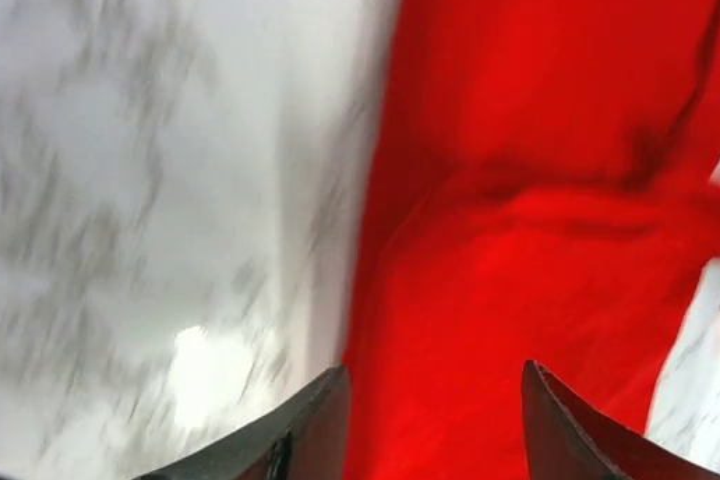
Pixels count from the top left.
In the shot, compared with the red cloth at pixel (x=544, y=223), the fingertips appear lower.
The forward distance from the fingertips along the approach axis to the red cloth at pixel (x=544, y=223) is 7.9 centimeters.
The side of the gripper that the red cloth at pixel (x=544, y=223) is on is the right.
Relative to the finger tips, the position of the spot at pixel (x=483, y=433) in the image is lower.
